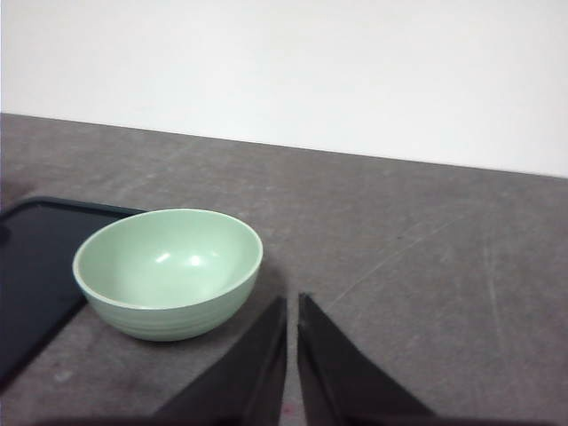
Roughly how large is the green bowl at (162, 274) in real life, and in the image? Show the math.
Real span ≈ 12.3 cm
Opposite edges: (74, 274), (256, 274)
Span in the image = 256 - 74 = 182 px
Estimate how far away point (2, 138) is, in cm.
65.2
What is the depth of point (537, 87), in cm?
63.5
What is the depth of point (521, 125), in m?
0.664
